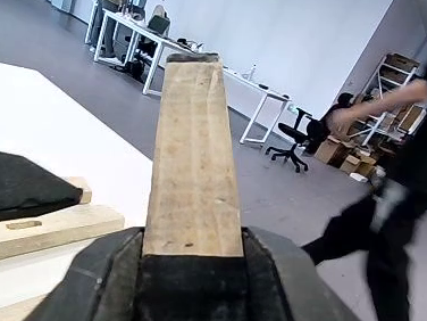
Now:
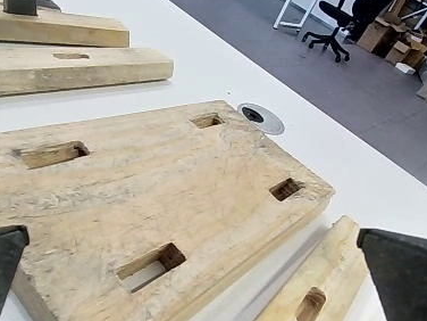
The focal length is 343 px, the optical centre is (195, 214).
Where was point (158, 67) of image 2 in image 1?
[109, 224]
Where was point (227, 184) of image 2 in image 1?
out of view
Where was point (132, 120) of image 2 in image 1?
hidden
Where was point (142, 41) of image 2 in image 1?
[100, 192]
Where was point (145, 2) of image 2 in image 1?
[110, 151]
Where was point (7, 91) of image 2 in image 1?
out of view
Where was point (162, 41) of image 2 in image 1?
[120, 190]
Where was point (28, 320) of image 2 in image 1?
out of view
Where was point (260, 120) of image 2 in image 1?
hidden
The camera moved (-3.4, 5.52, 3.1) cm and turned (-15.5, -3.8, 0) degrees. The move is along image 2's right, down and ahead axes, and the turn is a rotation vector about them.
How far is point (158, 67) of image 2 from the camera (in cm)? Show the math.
In image 1: (109, 224)
Lens distortion: small
Without the rotation = (109, 224) rotated by (15.5, 3.8, 0) degrees = (131, 130)
Shift in y = 130 - 67 = 63 px
Pixels from centre = 130 - 214 = -84 px
Depth = (focal length * move down - pixels from centre * move ahead) / shift = (343 * 5.52 - (-84) * 3.1) / 63 = (1893.36 - (-260.4)) / 63 = 2153.76 / 63 = 34.2 cm
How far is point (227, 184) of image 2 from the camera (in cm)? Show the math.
In image 1: out of view, so can't triangulate
Depth by eye ≈ 23.5 cm
